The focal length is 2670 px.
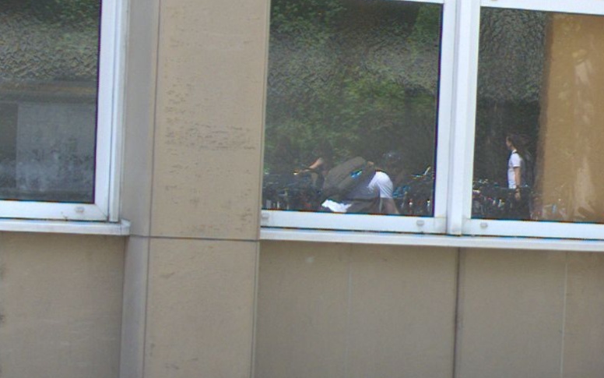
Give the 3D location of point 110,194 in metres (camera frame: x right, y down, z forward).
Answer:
(-0.91, 0.03, 12.77)

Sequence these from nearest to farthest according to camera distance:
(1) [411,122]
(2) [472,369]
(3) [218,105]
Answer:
(3) [218,105] < (2) [472,369] < (1) [411,122]

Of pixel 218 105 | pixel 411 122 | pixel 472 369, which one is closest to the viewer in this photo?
pixel 218 105

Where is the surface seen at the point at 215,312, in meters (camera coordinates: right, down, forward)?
(-0.40, 0.57, 12.53)

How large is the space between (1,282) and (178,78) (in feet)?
4.17

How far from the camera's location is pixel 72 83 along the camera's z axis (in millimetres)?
14601

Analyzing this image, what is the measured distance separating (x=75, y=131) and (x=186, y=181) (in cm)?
164

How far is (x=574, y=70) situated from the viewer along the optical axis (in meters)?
13.8

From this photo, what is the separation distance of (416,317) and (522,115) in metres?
1.98

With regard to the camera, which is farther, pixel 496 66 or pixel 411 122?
pixel 411 122

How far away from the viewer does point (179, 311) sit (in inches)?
490

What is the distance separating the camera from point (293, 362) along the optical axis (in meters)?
13.0

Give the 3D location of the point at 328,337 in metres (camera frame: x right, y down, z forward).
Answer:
(0.13, 0.72, 13.09)

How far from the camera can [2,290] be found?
12.6 meters

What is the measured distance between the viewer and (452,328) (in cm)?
1330

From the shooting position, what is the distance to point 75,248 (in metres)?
12.7

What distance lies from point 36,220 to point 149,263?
58cm

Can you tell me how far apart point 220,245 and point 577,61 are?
2.37 meters

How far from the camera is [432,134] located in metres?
14.5

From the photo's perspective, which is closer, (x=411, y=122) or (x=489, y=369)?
(x=489, y=369)

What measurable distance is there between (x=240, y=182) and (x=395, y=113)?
6.84 ft

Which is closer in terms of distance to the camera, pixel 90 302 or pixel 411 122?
pixel 90 302

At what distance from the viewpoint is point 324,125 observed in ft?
47.5
